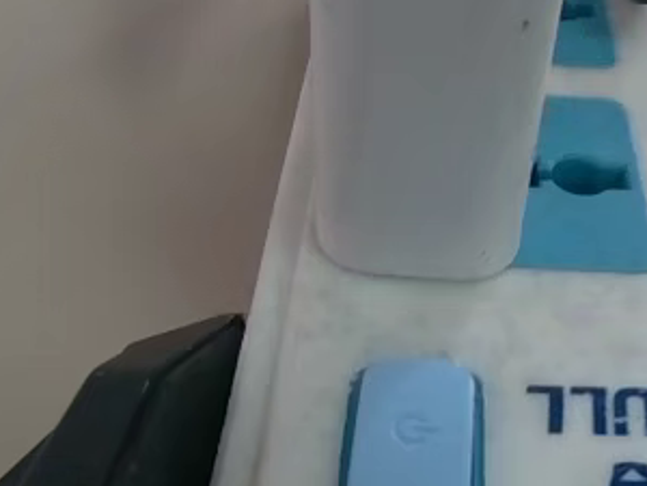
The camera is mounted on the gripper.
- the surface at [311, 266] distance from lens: 96 mm.
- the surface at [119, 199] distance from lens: 155 mm.
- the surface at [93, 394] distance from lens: 81 mm.
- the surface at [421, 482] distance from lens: 73 mm.
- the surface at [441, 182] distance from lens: 85 mm.
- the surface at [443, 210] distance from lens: 87 mm.
